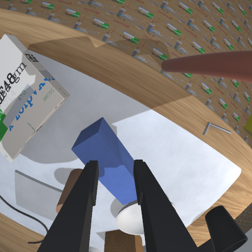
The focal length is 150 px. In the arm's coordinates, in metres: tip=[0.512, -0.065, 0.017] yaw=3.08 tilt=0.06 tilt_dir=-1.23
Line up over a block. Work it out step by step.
Block: pixel (108, 159)
Spot straight below the gripper: (116, 133)
Gap right in the image ~ -0.007 m
Gap up in the image ~ -0.007 m
Image right, in the arm's axes = (cos(yaw), sin(yaw)) = (cos(3.08), sin(3.08)) = (-0.998, 0.062)
Image up, in the arm's axes = (-sin(yaw), cos(yaw)) = (-0.062, -0.998)
Move = gap right * image right + gap up * image up = -0.007 * (-0.998, 0.062) + (-0.007) * (-0.062, -0.998) = (0.007, 0.007) m
New position = tip + move = (0.512, -0.065) + (0.007, 0.007) = (0.519, -0.058) m
Distance to move = sqrt(0.007**2 + 0.007**2) = 0.010 m
Lined up already (within 0.02 m)? 0.010 < 0.02, so yes
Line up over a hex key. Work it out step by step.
Hex key: pixel (215, 126)
Spot straight below the gripper: (116, 133)
Gap right in the image ~ 0.132 m
Gap up in the image ~ 0.009 m
Image right, in the arm's axes = (cos(yaw), sin(yaw)) = (cos(3.08), sin(3.08)) = (-0.998, 0.062)
Image up, in the arm's axes = (-sin(yaw), cos(yaw)) = (-0.062, -0.998)
Move = gap right * image right + gap up * image up = 0.132 * (-0.998, 0.062) + 0.009 * (-0.062, -0.998) = (-0.132, -0.001) m
New position = tip + move = (0.512, -0.065) + (-0.132, -0.001) = (0.380, -0.066) m
Distance to move = sqrt((-0.132)**2 + (-0.001)**2) = 0.132 m
Lined up already (within 0.02 m)? 0.132 >= 0.02, so no
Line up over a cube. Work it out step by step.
Cube: pixel (123, 246)
Spot straight below the gripper: (116, 133)
Gap right in the image ~ 0.013 m
Gap up in the image ~ -0.204 m
Image right, in the arm's axes = (cos(yaw), sin(yaw)) = (cos(3.08), sin(3.08)) = (-0.998, 0.062)
Image up, in the arm's axes = (-sin(yaw), cos(yaw)) = (-0.062, -0.998)
Move = gap right * image right + gap up * image up = 0.013 * (-0.998, 0.062) + (-0.204) * (-0.062, -0.998) = (0.000, 0.204) m
New position = tip + move = (0.512, -0.065) + (0.000, 0.204) = (0.512, 0.139) m
Distance to move = sqrt(0.000**2 + 0.204**2) = 0.204 m
Lined up already (within 0.02 m)? 0.204 >= 0.02, so no
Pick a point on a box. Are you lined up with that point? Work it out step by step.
Box: pixel (13, 97)
Spot straight below the gripper: (116, 133)
Gap right in the image ~ -0.112 m
Gap up in the image ~ 0.052 m
Image right, in the arm's axes = (cos(yaw), sin(yaw)) = (cos(3.08), sin(3.08)) = (-0.998, 0.062)
Image up, in the arm's axes = (-sin(yaw), cos(yaw)) = (-0.062, -0.998)
Move = gap right * image right + gap up * image up = -0.112 * (-0.998, 0.062) + 0.052 * (-0.062, -0.998) = (0.109, -0.059) m
New position = tip + move = (0.512, -0.065) + (0.109, -0.059) = (0.621, -0.124) m
Distance to move = sqrt(0.109**2 + (-0.059)**2) = 0.124 m
Lined up (within 0.02 m)? 0.124 >= 0.02, so no
